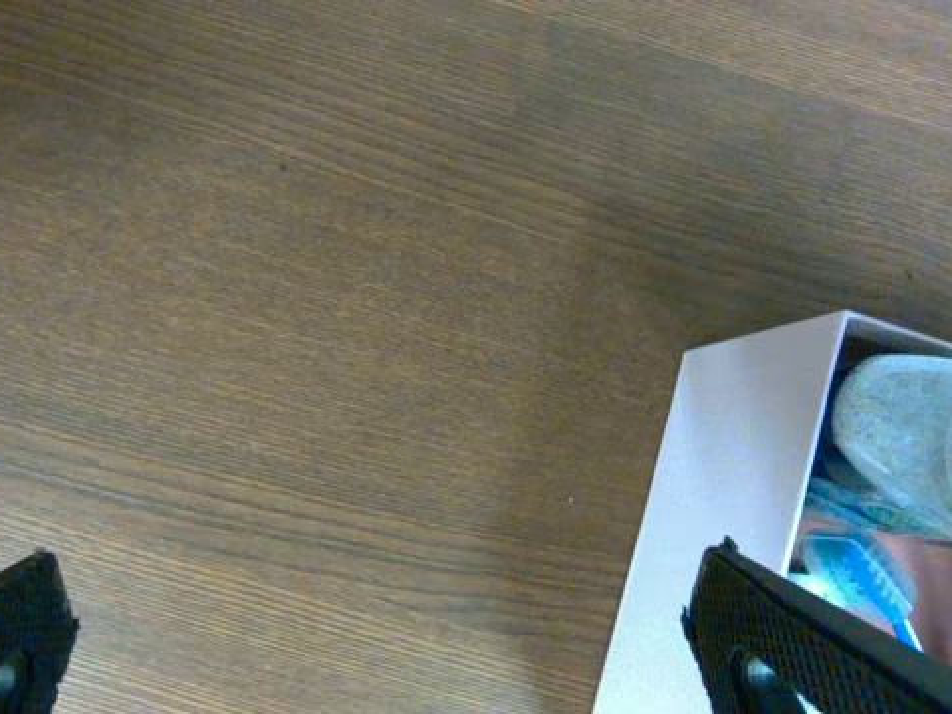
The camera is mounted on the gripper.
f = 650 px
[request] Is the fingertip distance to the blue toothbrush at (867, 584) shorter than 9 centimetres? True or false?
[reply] False
